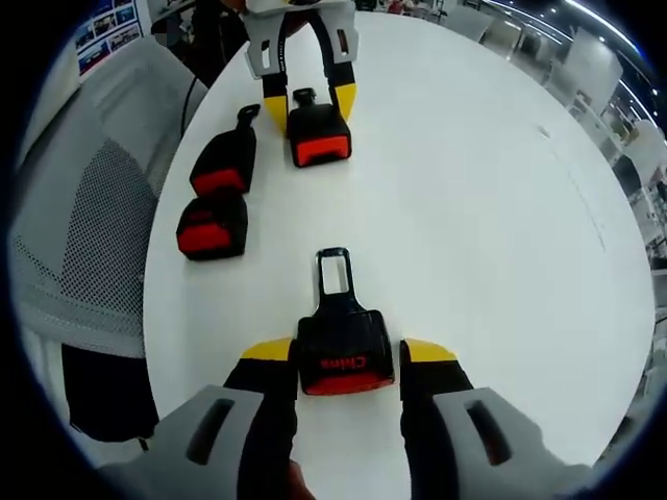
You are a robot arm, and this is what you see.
From the viewpoint of this photo, point (257,94) is 25.4 centimetres away.
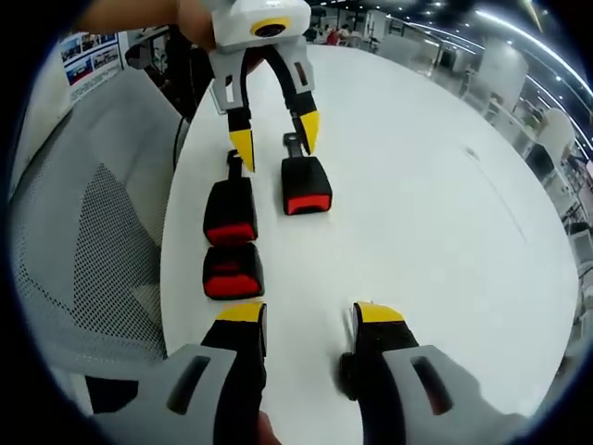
From the viewpoint of this photo, point (339,224) is 21.6 centimetres away.
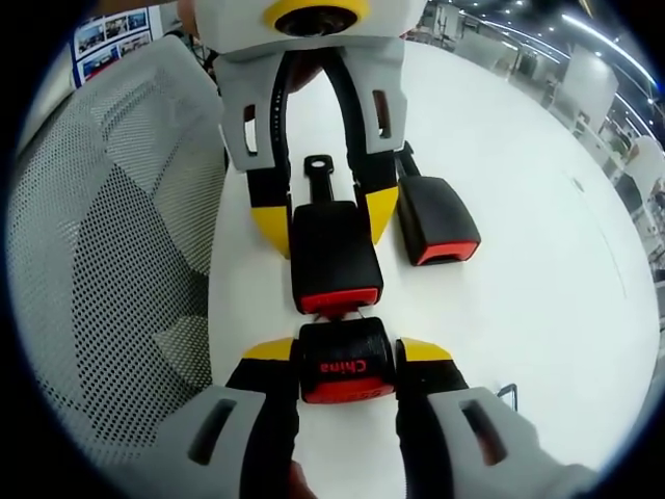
From the viewpoint of this photo, point (262,109) is 8.4 centimetres away.
